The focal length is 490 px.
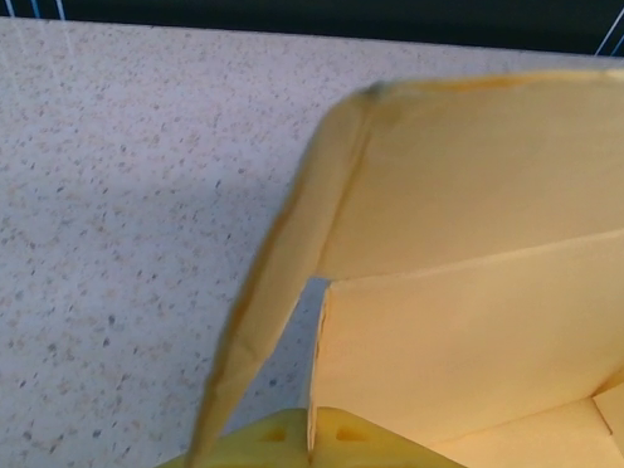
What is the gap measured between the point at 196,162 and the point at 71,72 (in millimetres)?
125

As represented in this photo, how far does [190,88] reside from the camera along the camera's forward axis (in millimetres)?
347

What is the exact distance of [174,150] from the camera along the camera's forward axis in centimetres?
30.3

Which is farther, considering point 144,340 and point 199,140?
point 199,140

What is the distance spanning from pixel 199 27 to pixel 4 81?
0.17m

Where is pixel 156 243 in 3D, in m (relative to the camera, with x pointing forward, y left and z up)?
(0.255, 0.081, -0.005)

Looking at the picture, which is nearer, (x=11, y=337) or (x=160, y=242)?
(x=11, y=337)

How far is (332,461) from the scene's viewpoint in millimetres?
69

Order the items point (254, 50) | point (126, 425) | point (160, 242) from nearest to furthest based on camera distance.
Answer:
1. point (126, 425)
2. point (160, 242)
3. point (254, 50)

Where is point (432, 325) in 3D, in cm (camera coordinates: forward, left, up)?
(11.2, -2.7, -2.1)

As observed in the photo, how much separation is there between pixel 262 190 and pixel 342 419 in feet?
0.72

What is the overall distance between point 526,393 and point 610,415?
0.203ft

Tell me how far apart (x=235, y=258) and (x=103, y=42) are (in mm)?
225

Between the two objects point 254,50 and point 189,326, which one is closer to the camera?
point 189,326

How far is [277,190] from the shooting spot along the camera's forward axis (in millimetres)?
294

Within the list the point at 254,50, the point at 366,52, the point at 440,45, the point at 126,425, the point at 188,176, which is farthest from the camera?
the point at 440,45

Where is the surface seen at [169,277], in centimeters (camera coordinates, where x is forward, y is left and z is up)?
(24.3, 7.1, -2.2)

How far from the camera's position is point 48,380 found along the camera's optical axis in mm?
200

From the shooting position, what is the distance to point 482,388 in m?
0.16

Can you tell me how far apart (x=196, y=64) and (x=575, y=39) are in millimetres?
373

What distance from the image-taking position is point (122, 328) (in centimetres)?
22.0

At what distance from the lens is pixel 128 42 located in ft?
1.23

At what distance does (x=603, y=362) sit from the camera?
7.40 inches
